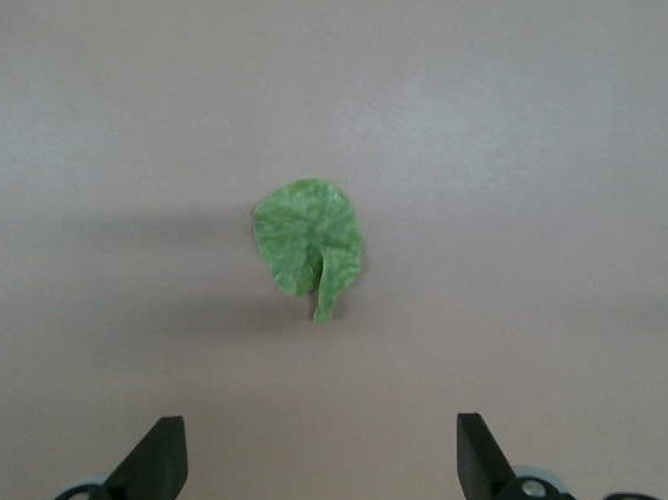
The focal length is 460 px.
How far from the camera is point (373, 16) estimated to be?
16.42 inches

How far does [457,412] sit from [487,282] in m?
0.14

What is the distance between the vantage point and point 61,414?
494 millimetres

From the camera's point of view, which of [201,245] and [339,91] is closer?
[339,91]

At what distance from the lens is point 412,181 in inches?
17.19

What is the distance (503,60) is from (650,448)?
1.383ft

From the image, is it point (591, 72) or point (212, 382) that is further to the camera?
point (212, 382)

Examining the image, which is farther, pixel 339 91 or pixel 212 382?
pixel 212 382

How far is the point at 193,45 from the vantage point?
43.1cm

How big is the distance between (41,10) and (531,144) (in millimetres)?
472

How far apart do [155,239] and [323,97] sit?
0.21 metres

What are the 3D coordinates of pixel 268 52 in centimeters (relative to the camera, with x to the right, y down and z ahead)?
(-6.0, -18.2, 42.8)

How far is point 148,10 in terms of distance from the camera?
429 millimetres

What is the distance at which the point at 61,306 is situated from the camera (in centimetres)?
47.6

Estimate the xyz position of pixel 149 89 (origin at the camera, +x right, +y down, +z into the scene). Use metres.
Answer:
(-0.173, -0.151, 0.440)

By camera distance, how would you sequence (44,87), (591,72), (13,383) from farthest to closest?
1. (13,383)
2. (44,87)
3. (591,72)

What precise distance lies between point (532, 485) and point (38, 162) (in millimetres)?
505

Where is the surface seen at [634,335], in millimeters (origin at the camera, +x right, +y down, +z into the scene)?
(300, 85, 445)

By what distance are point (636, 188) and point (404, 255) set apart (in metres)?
0.23

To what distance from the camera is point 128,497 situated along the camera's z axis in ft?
0.38

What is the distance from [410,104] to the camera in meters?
0.43

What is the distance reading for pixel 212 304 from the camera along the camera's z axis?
46.6cm

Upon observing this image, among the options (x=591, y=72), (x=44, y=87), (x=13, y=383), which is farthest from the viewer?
(x=13, y=383)
